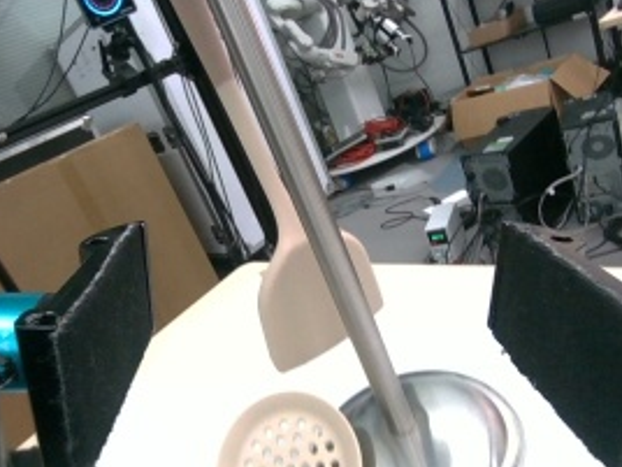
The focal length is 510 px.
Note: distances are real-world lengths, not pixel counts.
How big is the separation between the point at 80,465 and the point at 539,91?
270.1 centimetres

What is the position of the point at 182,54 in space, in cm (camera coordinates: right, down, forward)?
(-37.5, -52.0, 143.7)

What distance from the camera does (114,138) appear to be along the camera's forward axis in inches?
81.48

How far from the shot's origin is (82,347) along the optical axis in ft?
0.233

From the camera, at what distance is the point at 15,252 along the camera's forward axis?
177.2cm

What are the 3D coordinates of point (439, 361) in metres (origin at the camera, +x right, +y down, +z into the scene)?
(0.105, 0.106, 0.427)

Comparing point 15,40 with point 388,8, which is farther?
point 388,8

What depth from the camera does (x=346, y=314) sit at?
0.314 m

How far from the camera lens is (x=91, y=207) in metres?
1.973

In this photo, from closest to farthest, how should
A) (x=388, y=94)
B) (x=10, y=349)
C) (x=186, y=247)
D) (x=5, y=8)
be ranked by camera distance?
1. (x=10, y=349)
2. (x=186, y=247)
3. (x=5, y=8)
4. (x=388, y=94)

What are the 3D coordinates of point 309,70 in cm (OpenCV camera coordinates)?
(-1.2, -98.2, 305.2)

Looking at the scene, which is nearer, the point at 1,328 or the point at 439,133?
the point at 1,328

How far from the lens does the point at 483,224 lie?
1812mm

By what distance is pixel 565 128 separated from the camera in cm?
164.9

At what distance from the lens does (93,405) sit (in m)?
0.074

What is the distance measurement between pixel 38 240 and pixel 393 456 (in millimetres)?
1852

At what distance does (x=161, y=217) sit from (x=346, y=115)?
154.0cm

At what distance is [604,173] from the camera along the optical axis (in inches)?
65.52

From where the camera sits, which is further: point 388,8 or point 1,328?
point 388,8

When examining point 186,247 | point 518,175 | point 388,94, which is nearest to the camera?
point 518,175

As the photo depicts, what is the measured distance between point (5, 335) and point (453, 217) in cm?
197.2

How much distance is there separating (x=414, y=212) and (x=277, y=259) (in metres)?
2.139

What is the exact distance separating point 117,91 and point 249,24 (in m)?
1.224
